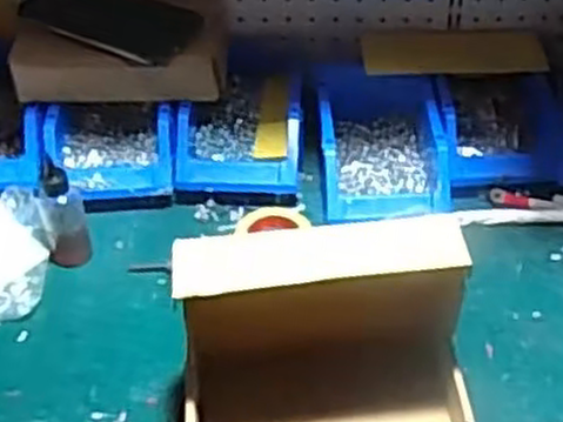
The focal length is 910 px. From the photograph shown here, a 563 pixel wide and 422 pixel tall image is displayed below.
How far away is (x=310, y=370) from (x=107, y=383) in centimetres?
16.4

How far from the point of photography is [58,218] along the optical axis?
2.666ft

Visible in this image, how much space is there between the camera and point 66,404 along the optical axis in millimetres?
736

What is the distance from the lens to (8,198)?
85.9cm

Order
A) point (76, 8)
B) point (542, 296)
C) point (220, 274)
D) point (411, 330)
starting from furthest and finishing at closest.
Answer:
point (76, 8) > point (542, 296) > point (411, 330) > point (220, 274)

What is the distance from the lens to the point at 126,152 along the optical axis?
2.990 ft

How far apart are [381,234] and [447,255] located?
5.0cm

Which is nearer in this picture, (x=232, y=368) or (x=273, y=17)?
(x=232, y=368)

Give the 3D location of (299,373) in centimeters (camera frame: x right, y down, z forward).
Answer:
(1.4, 12.4, 71.4)

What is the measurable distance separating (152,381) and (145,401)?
26 millimetres

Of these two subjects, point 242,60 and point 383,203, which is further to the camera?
point 242,60

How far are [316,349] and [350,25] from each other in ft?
1.280

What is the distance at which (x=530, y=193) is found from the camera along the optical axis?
86.2 centimetres

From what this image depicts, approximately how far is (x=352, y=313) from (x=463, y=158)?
257 mm

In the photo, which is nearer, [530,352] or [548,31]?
[530,352]

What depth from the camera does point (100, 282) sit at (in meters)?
0.830

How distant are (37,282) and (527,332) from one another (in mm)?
420

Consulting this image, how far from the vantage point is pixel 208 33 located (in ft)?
2.848

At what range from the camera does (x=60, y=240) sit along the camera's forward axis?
0.831 meters

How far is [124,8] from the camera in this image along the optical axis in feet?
2.920

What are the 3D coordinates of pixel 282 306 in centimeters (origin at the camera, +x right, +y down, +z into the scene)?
(0.2, 7.2, 70.9)

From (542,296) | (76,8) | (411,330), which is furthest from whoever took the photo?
(76,8)

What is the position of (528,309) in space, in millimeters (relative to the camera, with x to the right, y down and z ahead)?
(214, 86, 782)
